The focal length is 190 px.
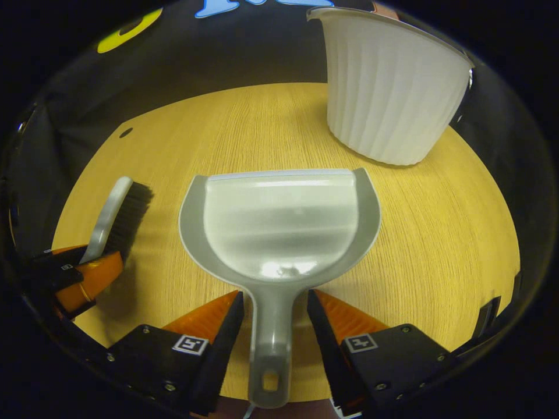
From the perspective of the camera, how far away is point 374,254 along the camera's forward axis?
172 millimetres

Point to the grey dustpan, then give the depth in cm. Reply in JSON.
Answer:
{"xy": [279, 227], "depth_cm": 17.6}

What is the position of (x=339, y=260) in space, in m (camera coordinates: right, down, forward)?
(0.055, 0.052, 0.158)

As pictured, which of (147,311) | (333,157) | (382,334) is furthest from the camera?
(333,157)

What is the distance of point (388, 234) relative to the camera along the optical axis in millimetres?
180

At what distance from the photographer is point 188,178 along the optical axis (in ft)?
0.752

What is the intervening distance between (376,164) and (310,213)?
5.52 inches

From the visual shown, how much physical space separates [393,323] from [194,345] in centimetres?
18.5

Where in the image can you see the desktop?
(453,244)

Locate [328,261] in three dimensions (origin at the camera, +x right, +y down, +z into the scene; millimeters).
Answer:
(45, 53, 160)

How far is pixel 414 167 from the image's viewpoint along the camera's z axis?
222 millimetres

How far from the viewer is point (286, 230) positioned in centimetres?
17.5

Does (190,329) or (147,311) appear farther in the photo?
(147,311)

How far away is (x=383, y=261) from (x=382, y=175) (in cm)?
12.9

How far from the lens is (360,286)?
157 mm

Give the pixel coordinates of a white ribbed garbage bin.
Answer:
[389,93]

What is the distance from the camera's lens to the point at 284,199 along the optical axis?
189 millimetres

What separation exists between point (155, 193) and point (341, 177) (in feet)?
0.797

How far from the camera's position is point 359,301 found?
150mm

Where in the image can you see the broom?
(116, 214)
